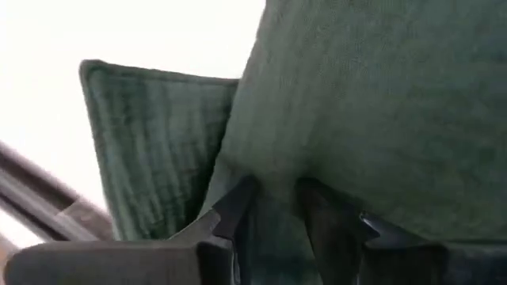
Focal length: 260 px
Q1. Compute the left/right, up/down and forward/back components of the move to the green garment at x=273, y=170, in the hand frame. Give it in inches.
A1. Left by 0.1 in, up by 0.4 in and back by 0.0 in.

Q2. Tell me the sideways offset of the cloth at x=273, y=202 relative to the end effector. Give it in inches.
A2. Left by 0.1 in.

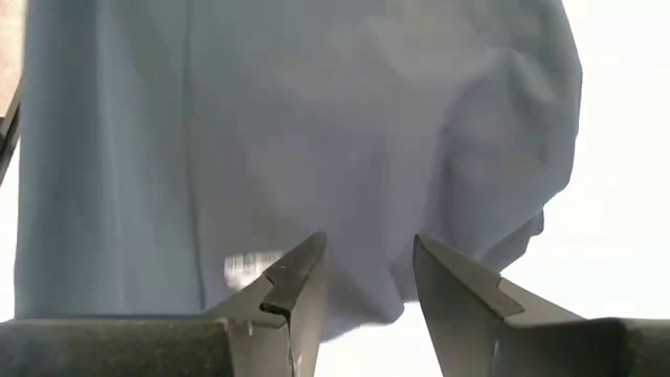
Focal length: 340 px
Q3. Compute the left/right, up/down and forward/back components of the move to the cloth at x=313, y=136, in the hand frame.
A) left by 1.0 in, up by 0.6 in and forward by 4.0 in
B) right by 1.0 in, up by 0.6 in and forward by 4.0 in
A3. A

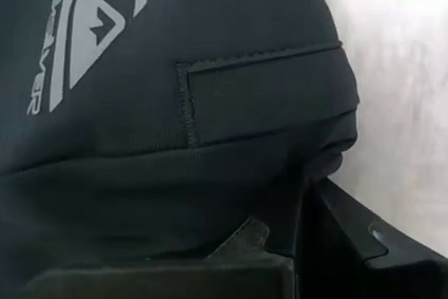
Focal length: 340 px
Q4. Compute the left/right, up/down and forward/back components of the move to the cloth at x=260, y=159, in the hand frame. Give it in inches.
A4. Left by 0.6 in, up by 0.4 in and back by 0.0 in.

